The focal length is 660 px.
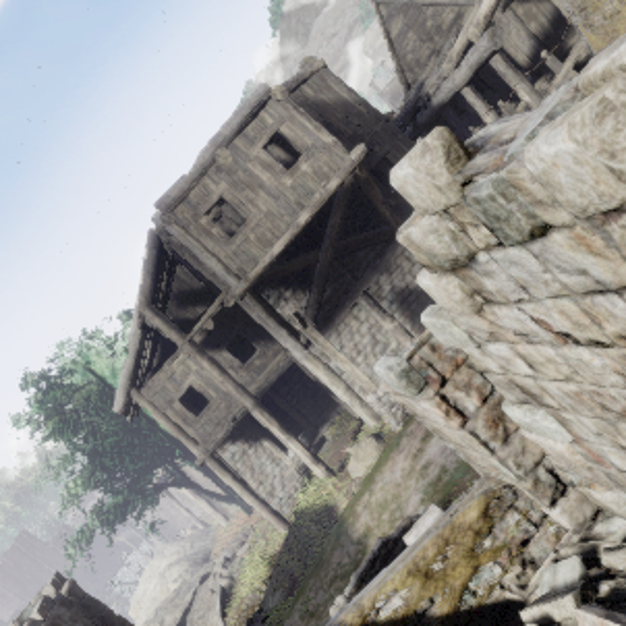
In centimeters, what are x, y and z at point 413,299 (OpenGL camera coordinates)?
(315, 35, -2091)

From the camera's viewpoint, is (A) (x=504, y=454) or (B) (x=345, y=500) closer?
(A) (x=504, y=454)

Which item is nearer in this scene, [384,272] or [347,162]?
[347,162]

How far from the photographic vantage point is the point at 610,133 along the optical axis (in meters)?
2.29

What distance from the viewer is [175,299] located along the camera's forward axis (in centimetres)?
2696

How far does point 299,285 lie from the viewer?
20539 millimetres

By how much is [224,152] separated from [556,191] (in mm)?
16120

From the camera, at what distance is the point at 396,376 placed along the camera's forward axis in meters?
6.44

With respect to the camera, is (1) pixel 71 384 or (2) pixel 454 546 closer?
(2) pixel 454 546

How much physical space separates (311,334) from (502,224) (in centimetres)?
1486

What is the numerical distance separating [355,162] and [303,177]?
4.78ft

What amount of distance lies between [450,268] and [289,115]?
49.9 ft

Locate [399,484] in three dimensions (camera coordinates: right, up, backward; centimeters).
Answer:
(206, -413, -1552)

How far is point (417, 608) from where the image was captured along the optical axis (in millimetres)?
6603

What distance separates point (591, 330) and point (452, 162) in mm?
1224

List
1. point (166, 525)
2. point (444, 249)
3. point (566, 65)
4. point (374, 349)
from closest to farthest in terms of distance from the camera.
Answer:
point (444, 249)
point (566, 65)
point (374, 349)
point (166, 525)

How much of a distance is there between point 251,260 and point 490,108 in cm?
886

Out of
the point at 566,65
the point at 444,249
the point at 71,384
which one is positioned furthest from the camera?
the point at 71,384

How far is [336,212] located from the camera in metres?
19.0

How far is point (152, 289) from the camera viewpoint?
65.5ft

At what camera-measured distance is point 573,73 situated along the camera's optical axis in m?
18.2

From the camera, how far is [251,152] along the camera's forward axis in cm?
1822

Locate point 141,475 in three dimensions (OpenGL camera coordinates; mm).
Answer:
(-8408, -8069, -31956)
